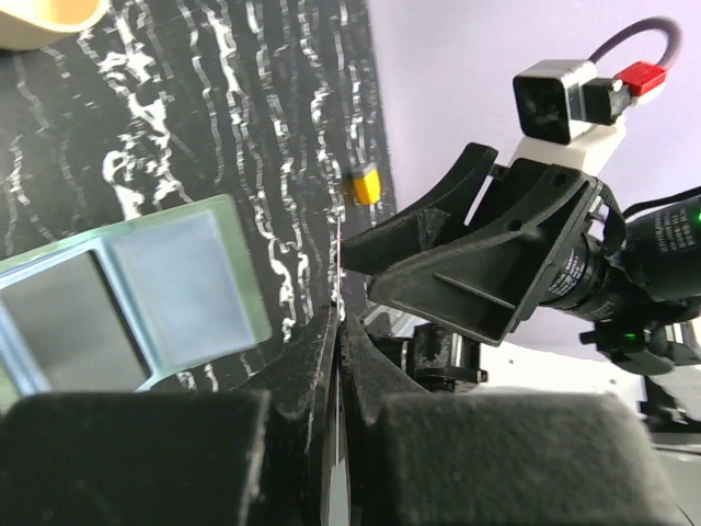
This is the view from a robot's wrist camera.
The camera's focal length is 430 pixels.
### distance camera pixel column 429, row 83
In this image, the depth of pixel column 429, row 83 is roughly 716 mm.

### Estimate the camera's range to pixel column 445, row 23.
Pixel column 445, row 23 sits 684 mm from the camera.

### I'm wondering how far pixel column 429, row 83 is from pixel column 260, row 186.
Pixel column 429, row 83 lies at a distance from pixel column 260, row 186 of about 454 mm.

